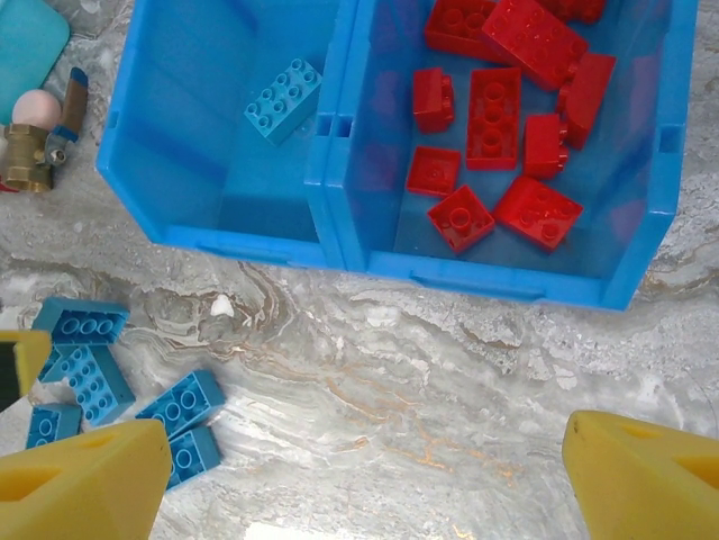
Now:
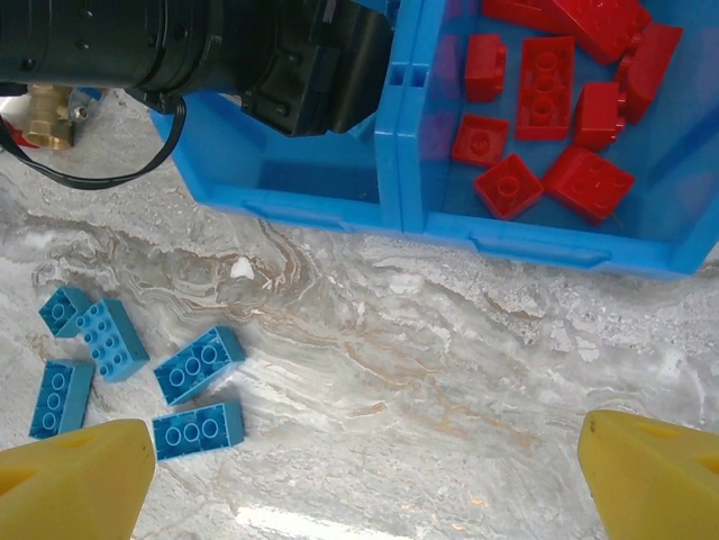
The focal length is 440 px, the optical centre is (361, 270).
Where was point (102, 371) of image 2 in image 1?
[88, 416]
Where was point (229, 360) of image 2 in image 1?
[208, 405]
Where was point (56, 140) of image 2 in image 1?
[35, 183]
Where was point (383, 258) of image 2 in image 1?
[359, 291]
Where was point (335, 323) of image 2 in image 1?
[315, 358]
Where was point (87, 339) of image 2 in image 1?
[71, 383]
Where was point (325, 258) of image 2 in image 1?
[302, 293]
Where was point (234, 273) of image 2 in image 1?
[214, 311]
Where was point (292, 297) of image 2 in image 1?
[272, 333]
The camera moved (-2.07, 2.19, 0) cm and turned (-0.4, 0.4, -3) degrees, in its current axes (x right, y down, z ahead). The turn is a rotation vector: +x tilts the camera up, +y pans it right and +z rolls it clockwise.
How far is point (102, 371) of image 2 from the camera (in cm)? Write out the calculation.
In image 1: (88, 416)
Lens distortion: small
With the camera's turn undone = (88, 416) rotated by (0.4, -0.4, 3) degrees = (77, 399)
Disparity in y = 399 - 371 = 28 px
Pixels from centre = 399 - 270 = 129 px
Depth = (focal length * move down - pixels from centre * move ahead) / disparity = (440 * 2.19 - 129 * 0) / 28 = (963.6 - 0) / 28 = 963.6 / 28 = 34.4 cm
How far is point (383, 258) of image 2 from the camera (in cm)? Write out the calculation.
In image 1: (359, 291)
Lens distortion: small
With the camera's turn undone = (359, 291) rotated by (0.4, -0.4, 3) degrees = (355, 288)
Disparity in y = 288 - 258 = 30 px
Pixels from centre = 288 - 270 = 18 px
Depth = (focal length * move down - pixels from centre * move ahead) / disparity = (440 * 2.19 - 18 * 0) / 30 = (963.6 - 0) / 30 = 963.6 / 30 = 32.1 cm
